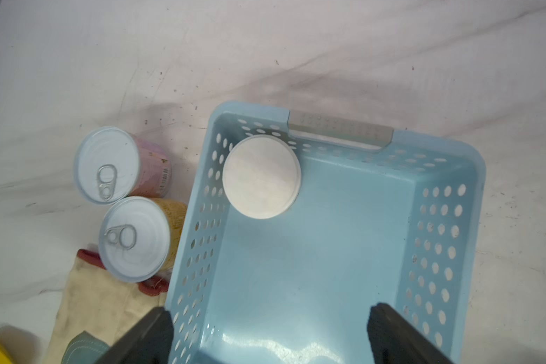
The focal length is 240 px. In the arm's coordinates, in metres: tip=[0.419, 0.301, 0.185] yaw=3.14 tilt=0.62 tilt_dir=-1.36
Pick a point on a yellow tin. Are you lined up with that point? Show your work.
Yellow tin: pixel (134, 238)
Going straight down, the gripper lands at: (291, 255)
Offset right in the picture ≈ -0.146 m
Offset up in the picture ≈ 0.019 m
Picture right, in the arm's axes = (cos(yaw), sin(yaw)) = (cos(3.14), sin(3.14)) = (-1.000, 0.002)
Picture up, in the arm's axes = (-sin(yaw), cos(yaw)) = (-0.002, -1.000)
Move = offset right * picture right + offset up * picture up = -0.146 * (-1.000, 0.002) + 0.019 * (-0.002, -1.000) = (0.146, -0.019) m
Goal = tip + move = (0.419, 0.301) + (0.146, -0.019) = (0.565, 0.282) m
Length of the move = sqrt(0.146^2 + (-0.019)^2) = 0.147 m
Lined up (within 0.02 m)? 0.147 >= 0.02, so no
